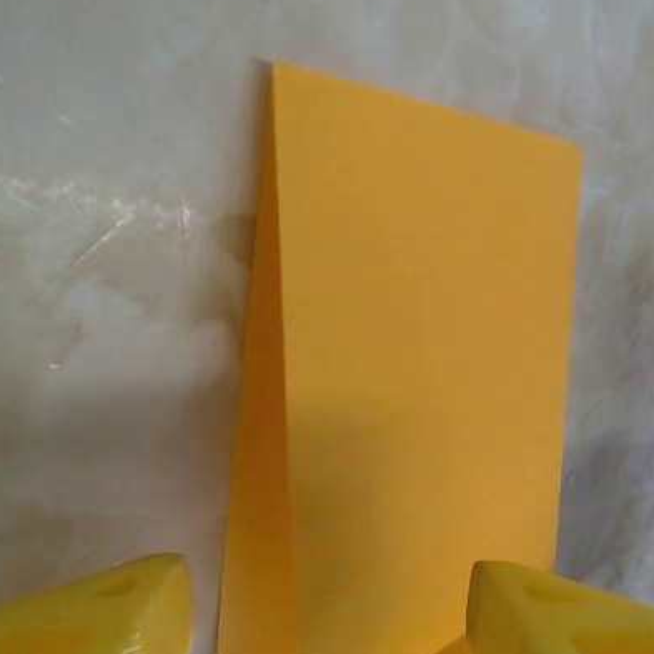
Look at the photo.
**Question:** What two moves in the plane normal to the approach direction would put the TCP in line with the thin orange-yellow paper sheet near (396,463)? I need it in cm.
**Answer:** right by 1.1 cm; up by 0.5 cm

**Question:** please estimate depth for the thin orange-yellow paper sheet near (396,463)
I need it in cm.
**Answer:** 11.4 cm

